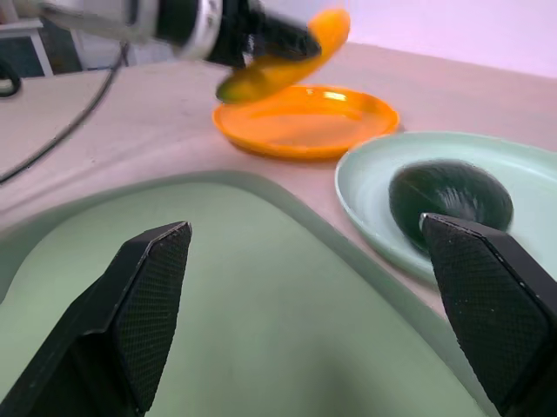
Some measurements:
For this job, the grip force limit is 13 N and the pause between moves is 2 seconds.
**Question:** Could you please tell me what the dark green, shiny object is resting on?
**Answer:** The dark green object is resting on a pale, light-coloured plate.

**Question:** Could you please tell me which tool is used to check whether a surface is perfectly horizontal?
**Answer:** A spirit level.

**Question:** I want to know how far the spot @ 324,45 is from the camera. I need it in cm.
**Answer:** 25.8

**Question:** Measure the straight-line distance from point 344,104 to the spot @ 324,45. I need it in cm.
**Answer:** 18.4

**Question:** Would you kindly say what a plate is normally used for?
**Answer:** A plate is normally used for holding or serving food.

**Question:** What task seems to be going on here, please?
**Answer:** A robot arm seems to be picking up or placing a yellow-orange item as part of sorting objects among dishes.

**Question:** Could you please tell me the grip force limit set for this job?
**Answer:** The grip force limit is 13 N.

